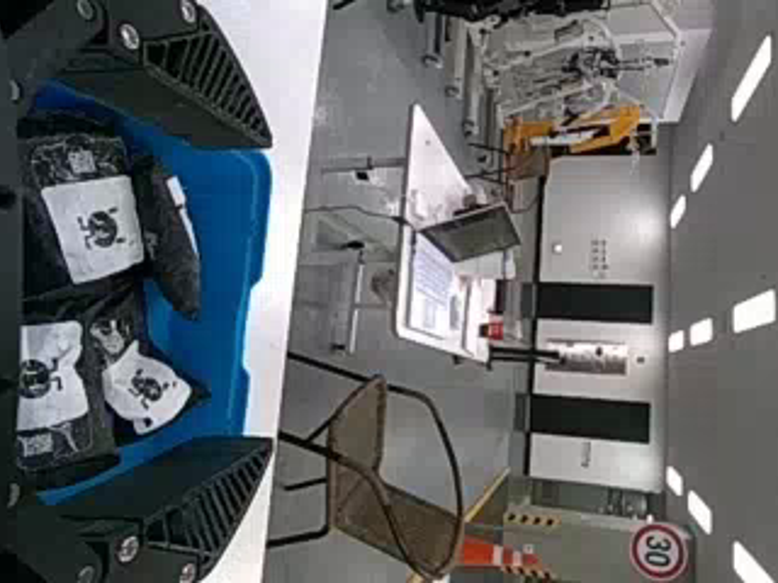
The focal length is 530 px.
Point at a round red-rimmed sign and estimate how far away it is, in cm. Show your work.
Pixel: (657, 545)
Edge pixels: (630, 552), (686, 552)
Apparent size = 686 - 630 = 56 px
Physical size ~ 45.0 cm
Distance = focal length * physical size / apparent size = 530 * 45.0 / 56 = 425.9 cm
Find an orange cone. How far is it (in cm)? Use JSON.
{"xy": [485, 552], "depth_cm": 446.8}
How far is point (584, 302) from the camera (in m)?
9.09
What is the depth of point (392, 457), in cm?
356.2
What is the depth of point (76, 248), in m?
0.35
